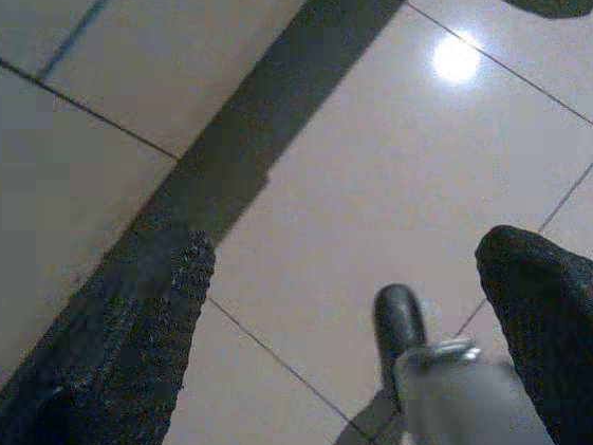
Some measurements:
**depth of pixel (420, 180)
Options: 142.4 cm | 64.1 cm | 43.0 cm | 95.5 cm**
64.1 cm

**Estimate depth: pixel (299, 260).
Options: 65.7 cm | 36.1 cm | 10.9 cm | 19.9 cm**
65.7 cm

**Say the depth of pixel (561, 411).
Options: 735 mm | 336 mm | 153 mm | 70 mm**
70 mm

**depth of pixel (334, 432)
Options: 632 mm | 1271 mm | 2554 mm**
632 mm

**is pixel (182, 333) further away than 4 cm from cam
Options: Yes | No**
Yes

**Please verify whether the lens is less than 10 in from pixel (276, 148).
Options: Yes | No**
No

